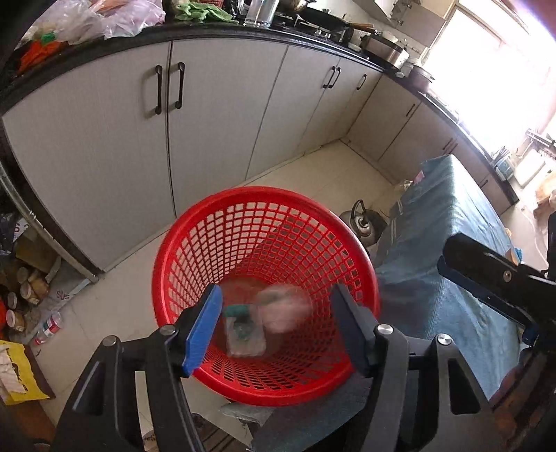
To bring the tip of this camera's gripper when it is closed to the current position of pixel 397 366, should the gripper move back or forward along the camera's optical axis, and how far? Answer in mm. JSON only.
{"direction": "back", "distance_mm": 81}

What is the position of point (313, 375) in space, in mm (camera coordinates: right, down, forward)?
(33, 126, 155)

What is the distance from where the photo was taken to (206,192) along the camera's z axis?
0.85m

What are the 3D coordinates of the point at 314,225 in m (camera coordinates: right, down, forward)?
(0.044, -0.007, 0.247)

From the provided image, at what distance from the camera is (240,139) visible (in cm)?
75.7

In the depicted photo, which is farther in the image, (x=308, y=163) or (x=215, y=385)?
(x=308, y=163)

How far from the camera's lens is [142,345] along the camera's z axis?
2.59 inches

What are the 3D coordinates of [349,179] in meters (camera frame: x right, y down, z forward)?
(0.513, -0.367, 1.413)

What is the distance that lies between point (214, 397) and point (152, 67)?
0.97 metres

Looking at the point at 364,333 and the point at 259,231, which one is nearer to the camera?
the point at 364,333

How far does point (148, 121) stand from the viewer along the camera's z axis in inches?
15.77

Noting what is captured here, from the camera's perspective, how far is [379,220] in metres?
1.01

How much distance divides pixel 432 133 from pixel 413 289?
1596mm

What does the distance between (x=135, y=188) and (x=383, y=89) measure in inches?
66.23

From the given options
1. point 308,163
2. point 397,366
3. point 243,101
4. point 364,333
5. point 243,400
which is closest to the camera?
point 397,366

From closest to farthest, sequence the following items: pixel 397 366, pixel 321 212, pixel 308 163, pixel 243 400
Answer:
pixel 397 366 → pixel 243 400 → pixel 321 212 → pixel 308 163

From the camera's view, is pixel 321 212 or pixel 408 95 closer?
pixel 321 212

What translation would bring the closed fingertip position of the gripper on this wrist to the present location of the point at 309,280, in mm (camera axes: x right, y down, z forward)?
(44, 29, 144)

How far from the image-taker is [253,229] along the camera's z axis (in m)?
0.27

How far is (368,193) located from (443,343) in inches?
59.01

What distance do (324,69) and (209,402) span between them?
4.549ft

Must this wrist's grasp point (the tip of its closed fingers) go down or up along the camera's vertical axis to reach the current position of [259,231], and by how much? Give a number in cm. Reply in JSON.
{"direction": "up", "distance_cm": 3.5}

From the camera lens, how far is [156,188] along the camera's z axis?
60.5cm

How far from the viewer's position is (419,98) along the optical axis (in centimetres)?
106.0

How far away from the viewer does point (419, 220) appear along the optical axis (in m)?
0.33

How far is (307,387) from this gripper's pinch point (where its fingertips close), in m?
0.09

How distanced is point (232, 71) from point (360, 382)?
0.68 meters
